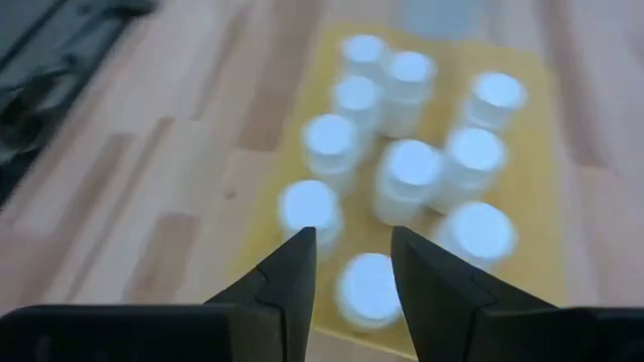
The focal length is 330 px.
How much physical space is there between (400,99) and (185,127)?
0.688 feet

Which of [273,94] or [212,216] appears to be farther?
[273,94]

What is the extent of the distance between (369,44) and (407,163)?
0.386 ft

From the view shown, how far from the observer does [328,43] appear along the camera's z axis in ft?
1.247

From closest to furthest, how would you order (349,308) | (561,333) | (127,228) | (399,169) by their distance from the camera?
(561,333) < (349,308) < (399,169) < (127,228)

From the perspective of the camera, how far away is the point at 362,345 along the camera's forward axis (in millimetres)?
228

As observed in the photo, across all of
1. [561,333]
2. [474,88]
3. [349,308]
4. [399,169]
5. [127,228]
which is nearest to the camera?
[561,333]

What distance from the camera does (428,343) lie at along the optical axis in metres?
0.078

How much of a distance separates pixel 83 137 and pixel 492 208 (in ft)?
1.211

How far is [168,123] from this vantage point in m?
0.329

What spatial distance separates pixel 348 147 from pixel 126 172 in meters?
0.215

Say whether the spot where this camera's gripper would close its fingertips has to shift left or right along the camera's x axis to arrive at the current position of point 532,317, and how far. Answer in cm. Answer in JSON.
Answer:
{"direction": "right", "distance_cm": 1.8}

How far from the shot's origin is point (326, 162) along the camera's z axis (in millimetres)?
229

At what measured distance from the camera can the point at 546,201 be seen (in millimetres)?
276

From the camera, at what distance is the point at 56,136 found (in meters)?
0.325

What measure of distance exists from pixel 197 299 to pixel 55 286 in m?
0.114

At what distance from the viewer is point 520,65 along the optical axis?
355mm

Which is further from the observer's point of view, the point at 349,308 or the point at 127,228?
the point at 127,228

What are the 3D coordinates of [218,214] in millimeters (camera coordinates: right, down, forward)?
(-89, 27, 279)

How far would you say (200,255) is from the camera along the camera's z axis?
0.262m

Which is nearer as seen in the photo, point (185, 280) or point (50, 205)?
point (185, 280)

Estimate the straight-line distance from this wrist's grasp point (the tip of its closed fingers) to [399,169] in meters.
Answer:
0.114

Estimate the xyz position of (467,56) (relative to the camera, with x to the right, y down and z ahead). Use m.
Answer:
(0.160, -0.140, 0.362)

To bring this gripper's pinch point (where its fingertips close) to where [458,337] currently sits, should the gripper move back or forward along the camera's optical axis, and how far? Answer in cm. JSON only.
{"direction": "back", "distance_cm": 4.5}

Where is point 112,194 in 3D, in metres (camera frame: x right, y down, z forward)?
(-0.189, 0.010, 0.291)

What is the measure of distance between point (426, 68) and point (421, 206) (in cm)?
10.9

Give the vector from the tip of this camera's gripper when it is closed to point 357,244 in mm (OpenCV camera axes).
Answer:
(17, 31, 153)
